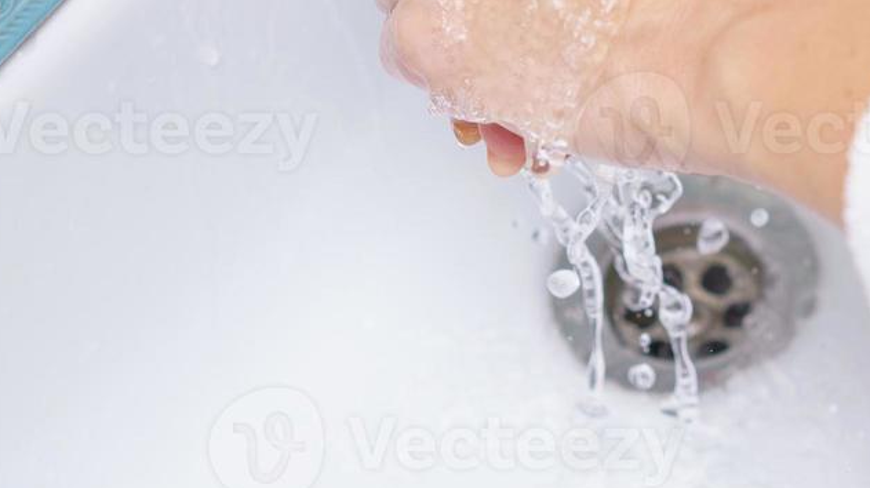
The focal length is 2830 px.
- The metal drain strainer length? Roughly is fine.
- 62 millimetres
